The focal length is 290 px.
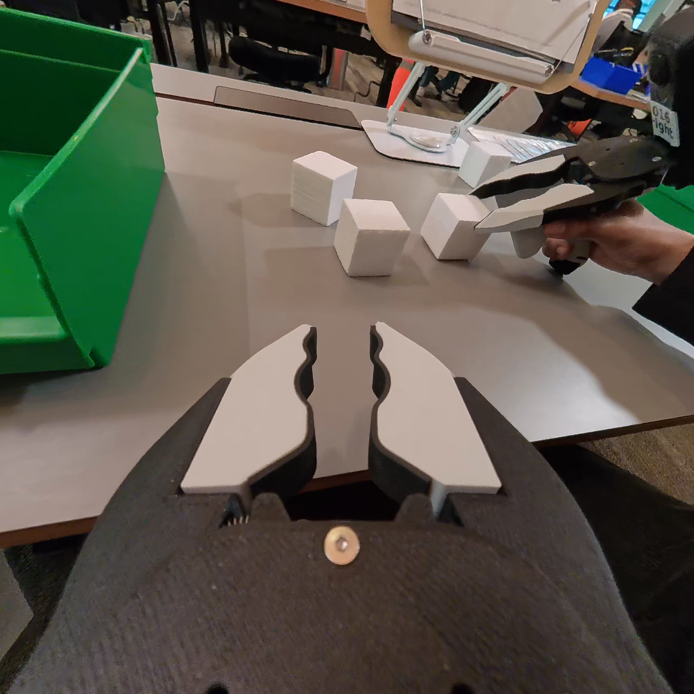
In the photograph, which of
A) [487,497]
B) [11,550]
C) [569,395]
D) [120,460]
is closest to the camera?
[487,497]

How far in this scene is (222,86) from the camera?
1.757ft

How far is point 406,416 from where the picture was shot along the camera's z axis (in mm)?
80

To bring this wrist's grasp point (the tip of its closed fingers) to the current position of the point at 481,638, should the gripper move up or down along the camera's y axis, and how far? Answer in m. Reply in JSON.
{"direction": "down", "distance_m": 0.050}

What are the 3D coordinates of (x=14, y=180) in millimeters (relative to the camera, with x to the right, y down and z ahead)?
(-293, -147, 257)

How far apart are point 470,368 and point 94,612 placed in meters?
0.23

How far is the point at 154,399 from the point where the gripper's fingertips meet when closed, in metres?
0.12

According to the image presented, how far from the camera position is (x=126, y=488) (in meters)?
0.06

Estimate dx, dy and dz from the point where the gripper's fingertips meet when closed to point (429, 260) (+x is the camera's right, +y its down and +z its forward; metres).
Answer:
(0.092, -0.086, 0.174)

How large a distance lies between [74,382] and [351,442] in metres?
0.16

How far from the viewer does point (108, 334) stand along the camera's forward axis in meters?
0.17

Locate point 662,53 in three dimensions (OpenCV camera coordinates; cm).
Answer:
(21.7, -20.1, 20.0)

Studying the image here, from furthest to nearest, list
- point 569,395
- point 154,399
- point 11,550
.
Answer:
1. point 11,550
2. point 569,395
3. point 154,399

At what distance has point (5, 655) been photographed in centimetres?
51.2

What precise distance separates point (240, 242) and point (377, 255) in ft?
0.42

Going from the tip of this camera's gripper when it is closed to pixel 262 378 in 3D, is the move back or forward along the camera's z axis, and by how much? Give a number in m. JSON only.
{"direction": "back", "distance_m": 0.051}

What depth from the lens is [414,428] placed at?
0.08m

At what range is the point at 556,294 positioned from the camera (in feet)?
1.06

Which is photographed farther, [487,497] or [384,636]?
[487,497]

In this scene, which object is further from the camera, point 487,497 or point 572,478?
point 572,478

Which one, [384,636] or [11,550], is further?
[11,550]

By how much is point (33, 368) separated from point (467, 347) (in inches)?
10.83

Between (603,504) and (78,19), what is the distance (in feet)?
2.82

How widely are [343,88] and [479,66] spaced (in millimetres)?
4100

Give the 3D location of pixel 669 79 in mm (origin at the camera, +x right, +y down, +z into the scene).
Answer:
(225, -187, 204)

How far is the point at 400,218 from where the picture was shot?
0.844ft

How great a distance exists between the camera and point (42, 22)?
0.761 feet
